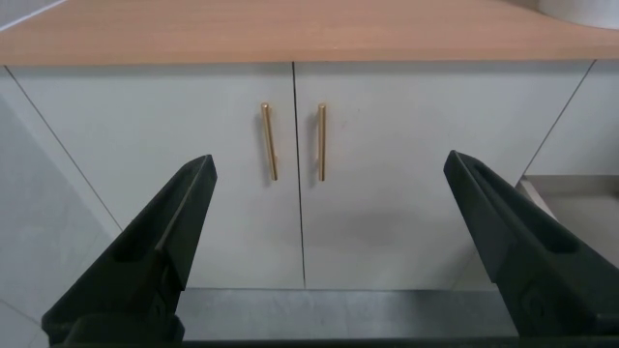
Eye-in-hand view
Input: what depth is the cabinet doors near x=289, y=184 at
[A] 53.1 centimeters
[B] 103.0 centimeters
Output: A
Input: How much further away from here is the spot at x=269, y=329 than the spot at x=48, y=154?
[A] 34.2 centimeters
[B] 49.1 centimeters
[C] 23.8 centimeters
Output: A
Input: Is the spot at x=238, y=180 in excess of 30 centimeters from the lens?
[A] Yes
[B] No
Output: A
